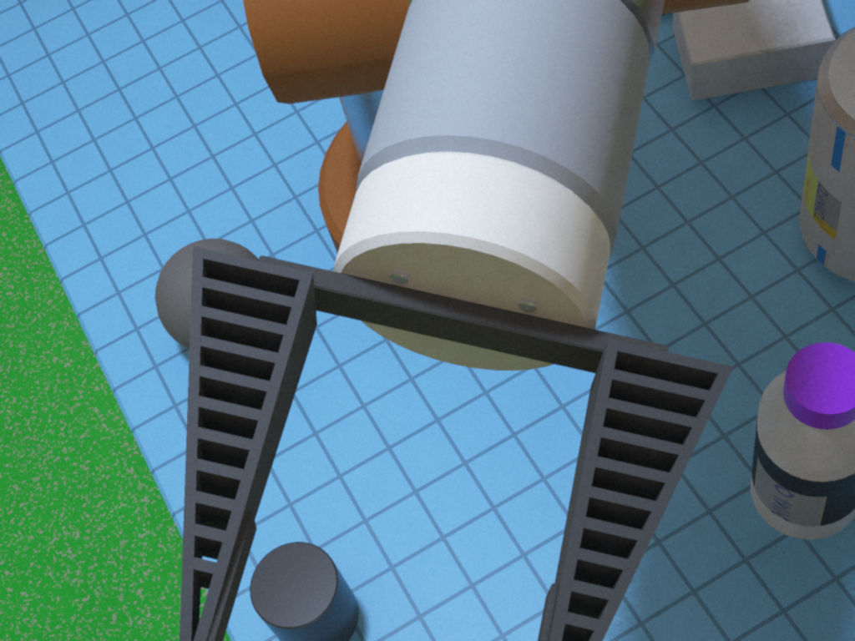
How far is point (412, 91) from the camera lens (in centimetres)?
35.5

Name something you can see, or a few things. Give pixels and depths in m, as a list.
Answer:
- bottle (807, 445): 0.501 m
- block (751, 45): 0.670 m

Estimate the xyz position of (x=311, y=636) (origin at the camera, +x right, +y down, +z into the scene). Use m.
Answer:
(-0.048, 0.131, 0.550)

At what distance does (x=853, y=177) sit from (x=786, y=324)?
8.7 centimetres

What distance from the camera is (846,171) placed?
1.839ft

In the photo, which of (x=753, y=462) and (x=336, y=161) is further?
(x=336, y=161)

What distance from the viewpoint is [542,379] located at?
626 mm

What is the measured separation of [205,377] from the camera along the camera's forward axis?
0.331 m

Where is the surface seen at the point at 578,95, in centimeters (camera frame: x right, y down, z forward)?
(4.0, -5.9, 34.9)

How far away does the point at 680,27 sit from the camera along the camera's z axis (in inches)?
27.11

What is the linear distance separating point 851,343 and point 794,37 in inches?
6.48

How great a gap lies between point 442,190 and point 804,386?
21.6 centimetres

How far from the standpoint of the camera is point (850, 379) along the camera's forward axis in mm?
489

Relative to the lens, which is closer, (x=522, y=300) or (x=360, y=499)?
(x=522, y=300)

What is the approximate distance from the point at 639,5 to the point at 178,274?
1.027 ft

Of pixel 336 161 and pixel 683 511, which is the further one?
pixel 336 161

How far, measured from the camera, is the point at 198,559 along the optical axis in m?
0.314

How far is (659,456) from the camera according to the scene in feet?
1.081
